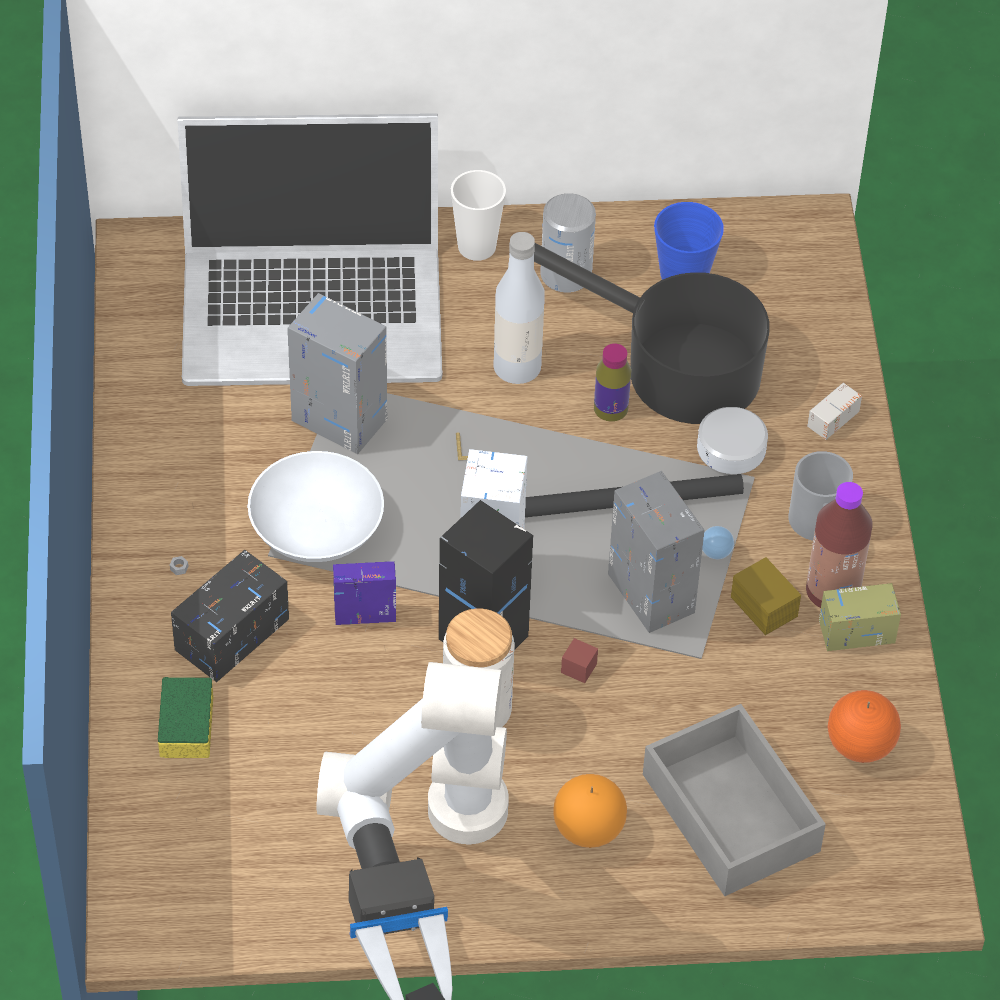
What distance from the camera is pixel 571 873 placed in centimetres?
364.3

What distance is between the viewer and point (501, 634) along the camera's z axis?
11.997 ft

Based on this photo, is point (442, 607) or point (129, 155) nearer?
point (442, 607)

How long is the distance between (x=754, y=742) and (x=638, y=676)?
17.7 cm

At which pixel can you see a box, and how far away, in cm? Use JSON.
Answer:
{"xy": [338, 373], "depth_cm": 390.0}

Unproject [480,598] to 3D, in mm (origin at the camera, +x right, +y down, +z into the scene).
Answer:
(-22, 112, 3701)

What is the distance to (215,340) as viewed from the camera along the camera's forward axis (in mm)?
4097

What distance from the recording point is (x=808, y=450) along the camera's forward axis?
4.024m

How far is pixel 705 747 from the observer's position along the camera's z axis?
374.0cm

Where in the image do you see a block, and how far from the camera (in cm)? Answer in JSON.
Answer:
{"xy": [765, 596], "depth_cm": 383.0}

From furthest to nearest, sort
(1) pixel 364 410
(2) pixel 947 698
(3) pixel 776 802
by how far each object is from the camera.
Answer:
(2) pixel 947 698 → (1) pixel 364 410 → (3) pixel 776 802

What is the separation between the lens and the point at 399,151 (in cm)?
410.7

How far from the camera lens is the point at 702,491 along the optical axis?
395.2 cm

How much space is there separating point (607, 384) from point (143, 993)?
3.963 feet

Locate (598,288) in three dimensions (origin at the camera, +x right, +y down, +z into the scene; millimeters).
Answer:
(122, -263, 4047)

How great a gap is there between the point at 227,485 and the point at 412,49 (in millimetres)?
588

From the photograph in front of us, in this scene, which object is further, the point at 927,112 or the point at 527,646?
the point at 927,112

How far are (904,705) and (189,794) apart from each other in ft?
2.734

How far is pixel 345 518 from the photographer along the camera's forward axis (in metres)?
3.934
